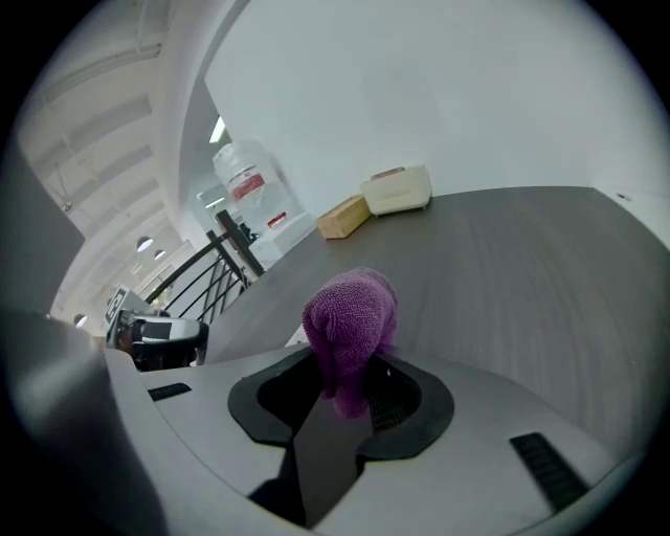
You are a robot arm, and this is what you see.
Give me the range from the camera to the spot at (327, 171). A rough figure will do.
Approximately 64 centimetres.
Give me the range from the camera to the spot at (398, 186). A rough figure will do.
Approximately 43 centimetres.
Give me the range from the camera to the cloth at (351, 325). A rough figure will do.
Approximately 8 centimetres.
Give me the range from the camera to the spot at (258, 180). A rough figure will do.
Approximately 62 centimetres.
Give me the range from the camera to the spot at (210, 338). A rough figure will do.
Approximately 36 centimetres.
Give me the range from the camera to the spot at (208, 310). A rough figure will do.
Approximately 194 centimetres.
If I drew a straight line from the cloth at (351, 325) to the spot at (210, 338), how long would it be? A rough figure will do.
roughly 51 centimetres
Measured from the camera, is the spot at (198, 271) farther than the spot at (221, 191)? (Y/N)
N
